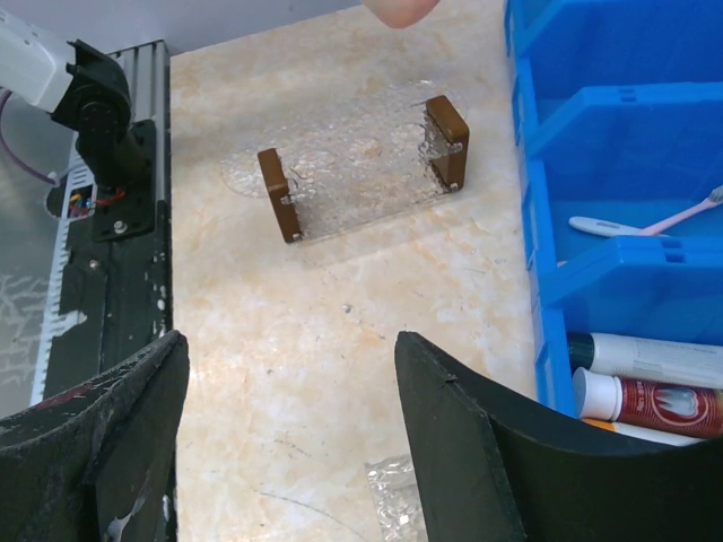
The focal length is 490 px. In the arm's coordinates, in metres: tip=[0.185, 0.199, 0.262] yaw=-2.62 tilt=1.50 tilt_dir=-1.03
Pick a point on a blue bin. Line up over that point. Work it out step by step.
Blue bin: at (615, 132)
Going straight down, the gripper lands at: (351, 505)
Error right in the picture: about 0.235 m
Error up in the picture: about 0.255 m
Picture right, in the arm's axes = (cos(yaw), sin(yaw)) = (cos(-2.62), sin(-2.62)) = (-0.867, -0.498)
Picture up, in the arm's axes = (-sin(yaw), cos(yaw)) = (0.498, -0.867)
Move = error right * picture right + error up * picture up = 0.235 * (-0.867, -0.498) + 0.255 * (0.498, -0.867) = (-0.077, -0.338) m
Target = tip + move = (0.185, 0.199) + (-0.077, -0.338) = (0.108, -0.139) m
Distance to move = sqrt((-0.077)^2 + (-0.338)^2) = 0.347 m
Lined up to begin with (within 0.02 m)? 0.347 >= 0.02, so no
